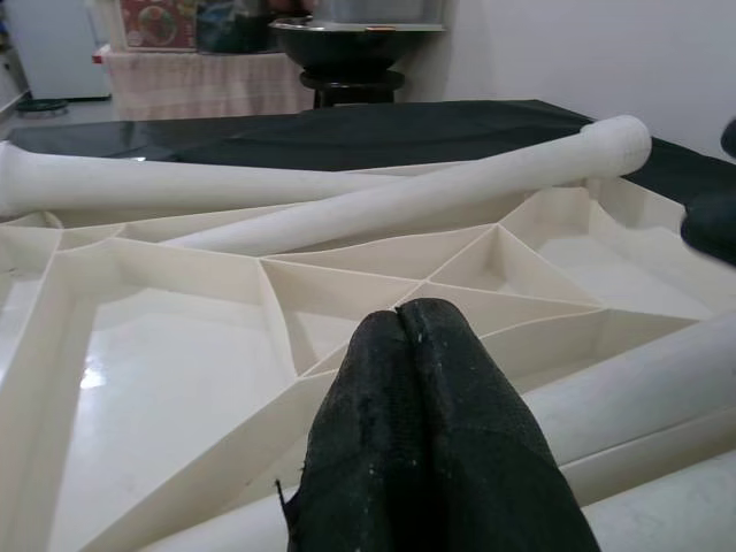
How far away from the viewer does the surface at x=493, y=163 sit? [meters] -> 0.359m.
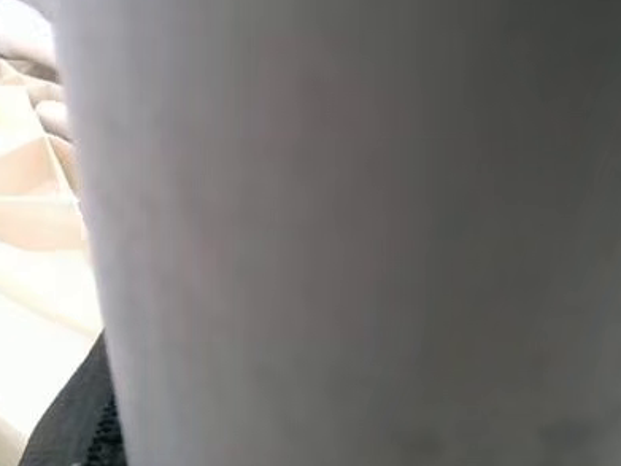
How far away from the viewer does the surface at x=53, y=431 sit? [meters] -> 0.065m.
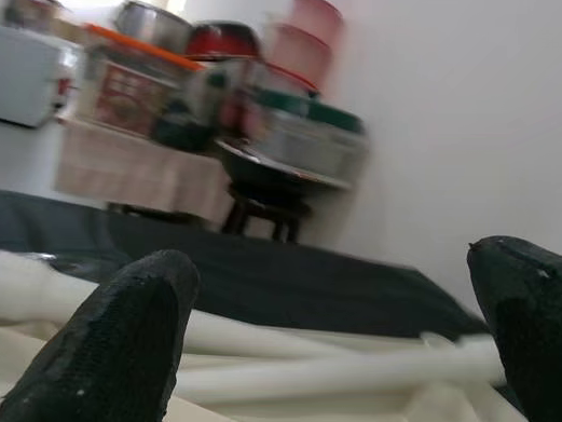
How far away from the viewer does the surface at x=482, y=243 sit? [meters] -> 0.095m.
